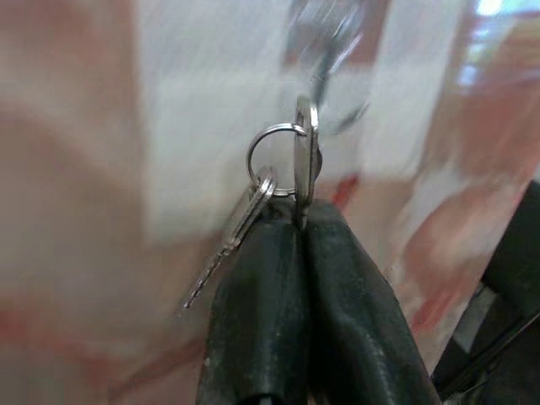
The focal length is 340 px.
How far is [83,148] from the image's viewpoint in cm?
7.7

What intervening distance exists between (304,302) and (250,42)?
2.46 inches

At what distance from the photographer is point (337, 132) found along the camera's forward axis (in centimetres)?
10.3

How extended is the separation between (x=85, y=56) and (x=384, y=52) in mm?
80

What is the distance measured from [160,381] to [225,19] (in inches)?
4.54

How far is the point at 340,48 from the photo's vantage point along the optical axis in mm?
92

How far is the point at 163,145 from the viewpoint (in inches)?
3.32

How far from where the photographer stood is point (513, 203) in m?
0.183

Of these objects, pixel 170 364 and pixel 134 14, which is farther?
pixel 170 364

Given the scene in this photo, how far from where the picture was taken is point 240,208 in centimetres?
9.9

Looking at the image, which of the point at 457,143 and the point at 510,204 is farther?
the point at 510,204

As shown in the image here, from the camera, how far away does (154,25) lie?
7.3 cm

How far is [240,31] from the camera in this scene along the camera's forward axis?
0.081 metres

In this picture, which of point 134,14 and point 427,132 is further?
point 427,132

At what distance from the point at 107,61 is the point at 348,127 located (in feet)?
0.222

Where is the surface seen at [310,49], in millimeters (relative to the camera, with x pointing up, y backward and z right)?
(40, -89, 11)

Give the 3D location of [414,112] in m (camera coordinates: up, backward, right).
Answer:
(0.030, -0.116, 0.050)
